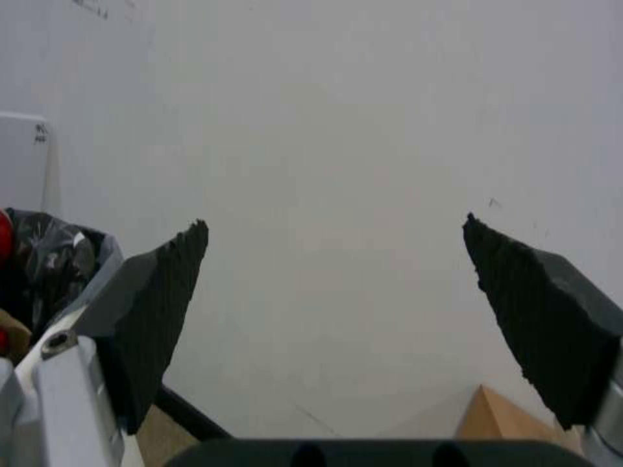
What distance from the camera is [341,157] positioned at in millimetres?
621

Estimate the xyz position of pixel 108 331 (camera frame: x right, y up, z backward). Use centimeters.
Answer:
(-4.8, -1.7, -7.4)

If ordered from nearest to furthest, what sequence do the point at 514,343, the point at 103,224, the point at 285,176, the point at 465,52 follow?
the point at 514,343
the point at 465,52
the point at 285,176
the point at 103,224

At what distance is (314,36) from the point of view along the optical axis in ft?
1.986

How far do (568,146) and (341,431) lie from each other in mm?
593

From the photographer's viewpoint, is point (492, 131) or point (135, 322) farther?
point (492, 131)

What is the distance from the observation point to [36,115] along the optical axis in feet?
2.642

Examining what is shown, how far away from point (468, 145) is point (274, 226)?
0.391m

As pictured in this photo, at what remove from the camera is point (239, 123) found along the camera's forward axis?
0.668m

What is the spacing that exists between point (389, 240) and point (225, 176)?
1.189ft

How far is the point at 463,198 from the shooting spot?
0.573m

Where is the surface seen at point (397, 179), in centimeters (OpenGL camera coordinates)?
(16.2, 7.8, -59.9)

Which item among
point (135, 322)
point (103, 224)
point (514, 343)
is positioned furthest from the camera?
point (103, 224)

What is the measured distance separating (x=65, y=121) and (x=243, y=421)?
71.2 cm

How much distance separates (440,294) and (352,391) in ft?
0.802

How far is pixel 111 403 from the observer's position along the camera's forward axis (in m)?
0.077

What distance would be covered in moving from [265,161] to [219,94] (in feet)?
0.487

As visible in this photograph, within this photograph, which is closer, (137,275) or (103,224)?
(137,275)

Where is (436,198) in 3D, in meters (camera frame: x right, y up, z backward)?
(0.231, 0.050, -0.586)

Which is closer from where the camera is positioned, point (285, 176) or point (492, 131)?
point (492, 131)

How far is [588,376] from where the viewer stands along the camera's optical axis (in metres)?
0.078

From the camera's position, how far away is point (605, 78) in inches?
19.57

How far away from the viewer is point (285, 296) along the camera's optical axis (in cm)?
69.1
